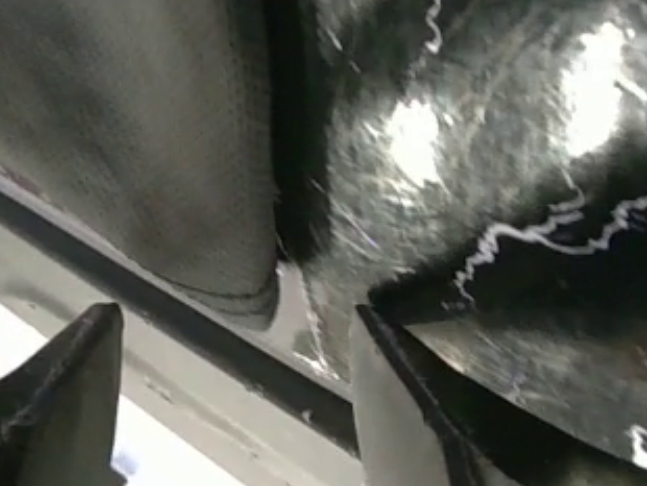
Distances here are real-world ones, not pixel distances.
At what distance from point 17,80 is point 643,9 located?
99 mm

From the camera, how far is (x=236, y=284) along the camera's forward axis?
138mm

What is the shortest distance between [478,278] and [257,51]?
4.5cm

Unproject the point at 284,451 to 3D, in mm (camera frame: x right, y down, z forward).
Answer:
(-13, 67, 266)

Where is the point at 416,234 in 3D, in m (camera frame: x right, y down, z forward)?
(0.013, -0.001, 0.121)

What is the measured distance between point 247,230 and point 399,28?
0.047 meters

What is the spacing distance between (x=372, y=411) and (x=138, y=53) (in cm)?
6.4

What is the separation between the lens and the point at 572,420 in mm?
134

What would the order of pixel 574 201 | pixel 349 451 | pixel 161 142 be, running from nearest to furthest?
pixel 574 201 → pixel 161 142 → pixel 349 451

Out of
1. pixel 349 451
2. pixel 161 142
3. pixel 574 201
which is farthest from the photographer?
pixel 349 451

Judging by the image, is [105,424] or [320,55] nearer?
[320,55]

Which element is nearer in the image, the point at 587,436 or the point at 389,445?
the point at 389,445

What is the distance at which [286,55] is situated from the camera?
0.353 ft

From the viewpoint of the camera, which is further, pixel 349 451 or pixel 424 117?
pixel 349 451

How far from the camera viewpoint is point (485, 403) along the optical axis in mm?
99

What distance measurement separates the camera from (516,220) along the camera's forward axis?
0.104m

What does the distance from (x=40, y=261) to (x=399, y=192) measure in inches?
8.42

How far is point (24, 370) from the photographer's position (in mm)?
107

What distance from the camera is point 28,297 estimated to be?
13.94 inches

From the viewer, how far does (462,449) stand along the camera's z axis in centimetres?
8.4

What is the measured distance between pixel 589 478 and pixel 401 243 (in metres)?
0.057

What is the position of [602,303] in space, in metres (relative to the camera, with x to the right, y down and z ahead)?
(0.035, 0.007, 0.106)

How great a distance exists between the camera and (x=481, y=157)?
3.89 inches
